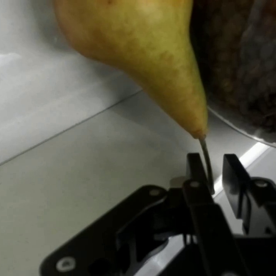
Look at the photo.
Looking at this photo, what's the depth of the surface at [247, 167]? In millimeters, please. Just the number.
200

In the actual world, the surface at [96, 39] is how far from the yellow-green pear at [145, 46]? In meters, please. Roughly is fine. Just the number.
0.02

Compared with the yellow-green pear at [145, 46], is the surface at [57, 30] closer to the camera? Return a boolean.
False

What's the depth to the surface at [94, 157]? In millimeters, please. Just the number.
188

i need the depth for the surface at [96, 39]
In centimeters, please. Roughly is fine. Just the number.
13

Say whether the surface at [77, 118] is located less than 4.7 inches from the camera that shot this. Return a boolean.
False

